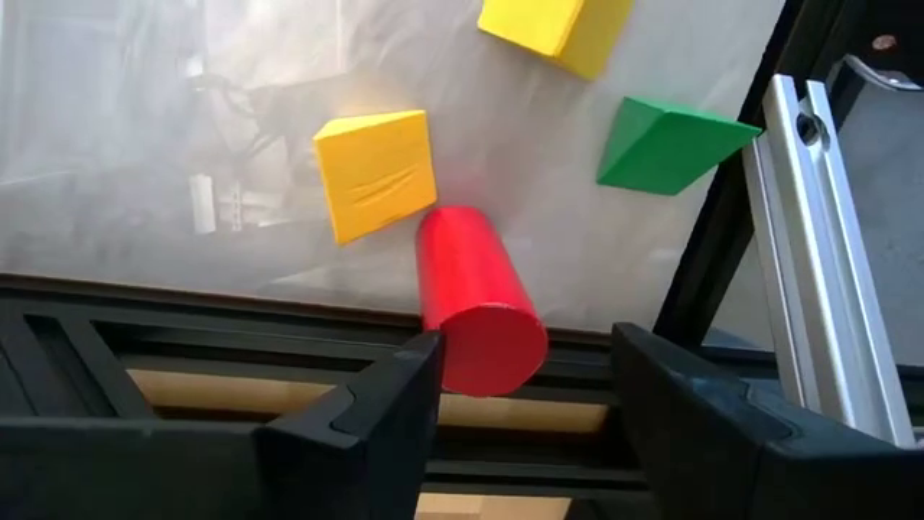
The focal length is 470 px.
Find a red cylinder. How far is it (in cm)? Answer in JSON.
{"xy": [477, 304], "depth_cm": 11.0}
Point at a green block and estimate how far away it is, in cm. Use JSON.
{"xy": [672, 142], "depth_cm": 12.8}
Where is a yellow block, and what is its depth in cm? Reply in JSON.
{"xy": [370, 146], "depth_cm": 12.3}
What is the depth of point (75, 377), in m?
0.124
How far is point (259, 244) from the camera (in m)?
0.158
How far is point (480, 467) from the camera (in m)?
0.190
